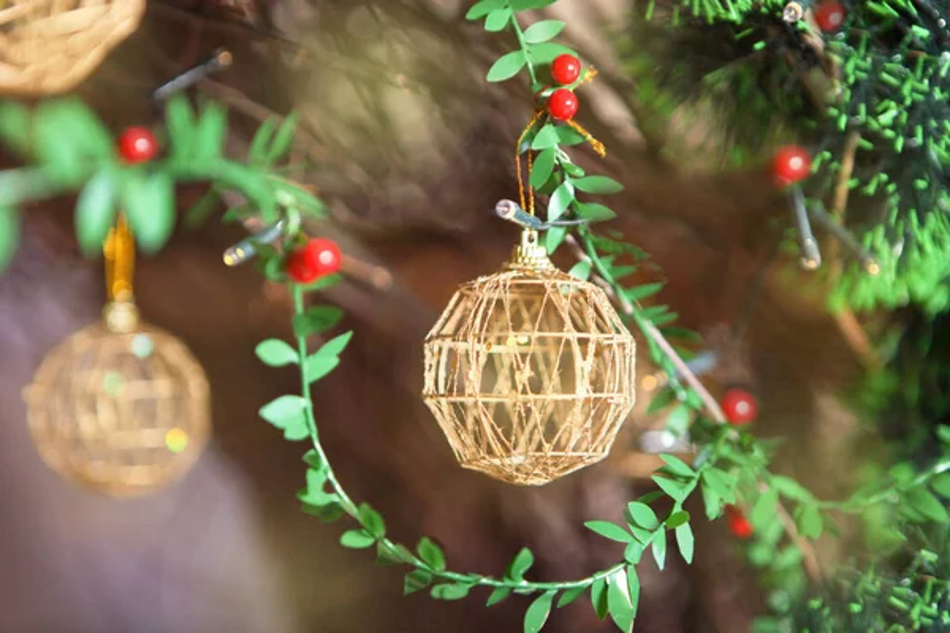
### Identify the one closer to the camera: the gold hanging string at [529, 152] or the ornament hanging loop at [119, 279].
The gold hanging string, by the look of it.

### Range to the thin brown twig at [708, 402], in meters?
Estimated at 0.439m.

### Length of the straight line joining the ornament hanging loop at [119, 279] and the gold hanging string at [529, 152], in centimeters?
Around 15.6cm.

